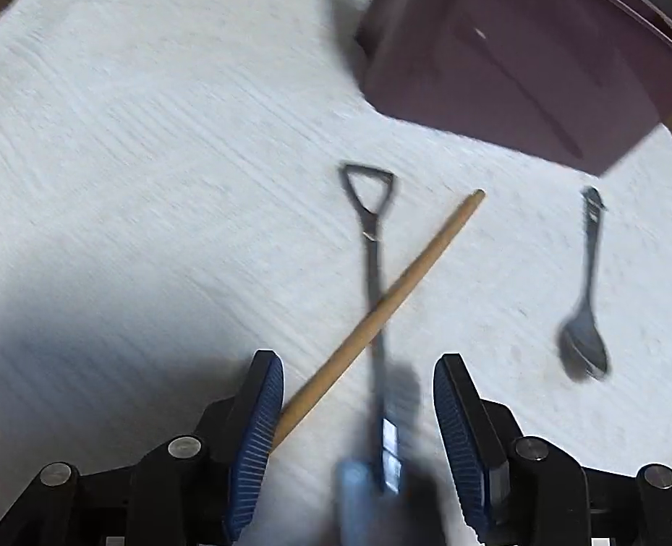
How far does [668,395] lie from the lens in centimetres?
17.9

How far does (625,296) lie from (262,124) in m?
0.201

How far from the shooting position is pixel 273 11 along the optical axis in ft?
0.712

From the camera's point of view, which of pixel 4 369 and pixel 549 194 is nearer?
pixel 4 369

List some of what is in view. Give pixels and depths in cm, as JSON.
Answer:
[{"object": "shovel-shaped spoon", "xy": [379, 335], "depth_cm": 14.5}, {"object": "cut-out handle", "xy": [588, 291], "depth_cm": 19.2}, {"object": "maroon utensil holder", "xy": [506, 45], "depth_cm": 16.2}, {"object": "wooden stick", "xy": [390, 299], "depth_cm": 15.4}]

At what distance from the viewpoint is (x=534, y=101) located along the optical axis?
19.1 centimetres

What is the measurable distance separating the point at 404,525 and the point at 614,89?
0.217 meters

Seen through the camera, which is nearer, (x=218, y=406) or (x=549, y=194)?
(x=218, y=406)

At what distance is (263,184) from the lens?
159 mm

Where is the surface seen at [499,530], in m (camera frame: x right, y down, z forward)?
(0.029, 0.048, 0.068)

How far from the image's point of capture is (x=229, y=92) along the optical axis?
175 millimetres

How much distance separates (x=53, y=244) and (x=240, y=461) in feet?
0.310

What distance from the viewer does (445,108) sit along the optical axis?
19.7cm

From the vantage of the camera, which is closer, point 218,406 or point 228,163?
point 218,406

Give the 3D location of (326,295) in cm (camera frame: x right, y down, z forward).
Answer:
(-0.3, 0.7, 14.7)

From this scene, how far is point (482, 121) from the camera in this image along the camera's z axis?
0.204 metres

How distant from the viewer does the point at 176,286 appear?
13.0 centimetres

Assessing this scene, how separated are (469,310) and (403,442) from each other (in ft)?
0.191
